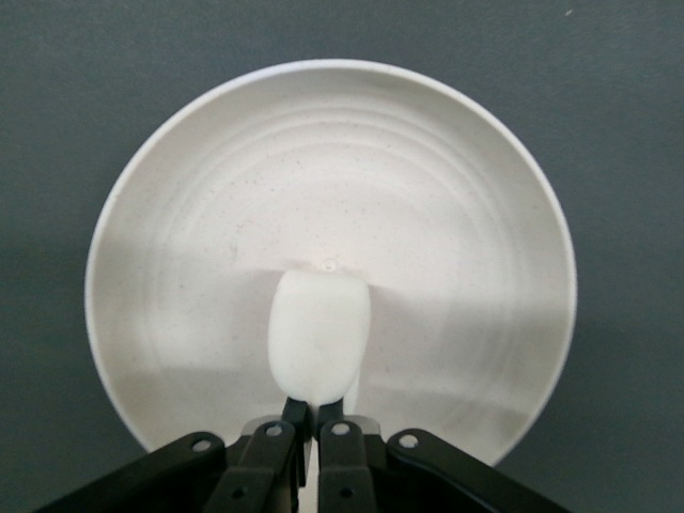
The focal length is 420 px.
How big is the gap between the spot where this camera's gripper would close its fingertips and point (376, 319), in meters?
0.052

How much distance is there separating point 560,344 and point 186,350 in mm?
164

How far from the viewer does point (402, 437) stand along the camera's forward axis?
113 mm

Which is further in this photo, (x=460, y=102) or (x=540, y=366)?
(x=540, y=366)

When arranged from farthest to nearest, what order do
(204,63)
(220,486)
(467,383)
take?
(467,383) → (204,63) → (220,486)

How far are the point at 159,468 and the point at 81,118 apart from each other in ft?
0.488

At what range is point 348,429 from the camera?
12.0cm

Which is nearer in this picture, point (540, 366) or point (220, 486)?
point (220, 486)

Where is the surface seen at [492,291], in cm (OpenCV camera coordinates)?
(6.7, 1.4, 18.8)

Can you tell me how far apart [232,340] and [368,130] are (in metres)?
0.111

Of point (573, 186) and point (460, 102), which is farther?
point (573, 186)

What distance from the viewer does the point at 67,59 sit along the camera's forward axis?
169 millimetres

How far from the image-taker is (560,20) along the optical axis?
17.6 cm

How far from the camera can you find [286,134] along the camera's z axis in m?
0.171

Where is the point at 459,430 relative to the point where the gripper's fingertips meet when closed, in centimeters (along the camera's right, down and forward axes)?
(6.3, 1.6, 2.7)

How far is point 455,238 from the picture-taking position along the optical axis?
0.185 meters

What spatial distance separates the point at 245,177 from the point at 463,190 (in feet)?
0.306

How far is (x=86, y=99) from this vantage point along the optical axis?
173 millimetres

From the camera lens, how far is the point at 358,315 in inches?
6.32

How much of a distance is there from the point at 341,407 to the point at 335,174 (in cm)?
9.5

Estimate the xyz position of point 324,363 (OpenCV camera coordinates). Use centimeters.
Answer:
(-0.7, 3.7, 14.7)

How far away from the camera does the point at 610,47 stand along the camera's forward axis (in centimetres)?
17.9

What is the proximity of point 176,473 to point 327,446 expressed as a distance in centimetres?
3.8

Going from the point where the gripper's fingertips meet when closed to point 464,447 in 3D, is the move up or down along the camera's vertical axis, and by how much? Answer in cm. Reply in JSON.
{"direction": "down", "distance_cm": 2.2}

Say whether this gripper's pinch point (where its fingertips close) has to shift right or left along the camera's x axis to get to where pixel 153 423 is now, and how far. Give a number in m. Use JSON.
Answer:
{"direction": "left", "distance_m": 0.071}

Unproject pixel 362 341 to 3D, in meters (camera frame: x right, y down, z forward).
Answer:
(0.007, 0.030, 0.157)

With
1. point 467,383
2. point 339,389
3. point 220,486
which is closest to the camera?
point 220,486
